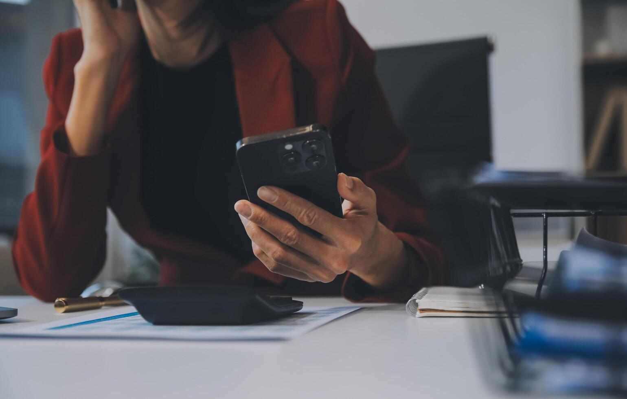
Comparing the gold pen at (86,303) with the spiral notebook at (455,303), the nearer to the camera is the spiral notebook.
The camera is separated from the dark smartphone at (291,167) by 68.9 cm.
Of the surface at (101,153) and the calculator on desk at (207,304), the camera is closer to the calculator on desk at (207,304).
